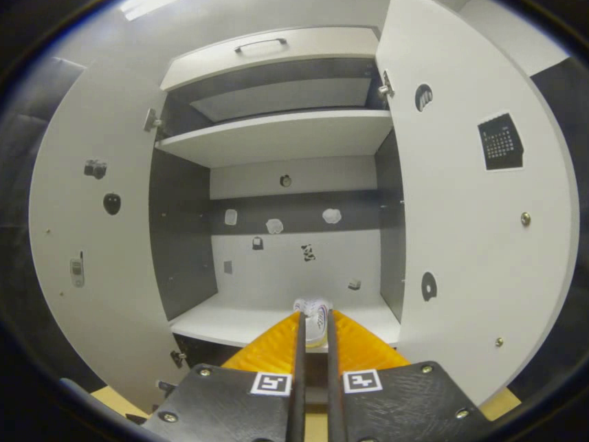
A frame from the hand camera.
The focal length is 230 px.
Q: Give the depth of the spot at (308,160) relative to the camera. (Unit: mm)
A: Approximately 604 mm.
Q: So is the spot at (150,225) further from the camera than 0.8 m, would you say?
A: no
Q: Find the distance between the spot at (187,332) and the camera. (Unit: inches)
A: 14.3 in, roughly.
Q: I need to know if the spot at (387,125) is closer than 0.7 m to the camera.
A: yes
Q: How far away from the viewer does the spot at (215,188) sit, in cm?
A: Estimated at 64.0 cm.
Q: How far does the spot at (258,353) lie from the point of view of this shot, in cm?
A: The spot at (258,353) sits about 9.0 cm away.
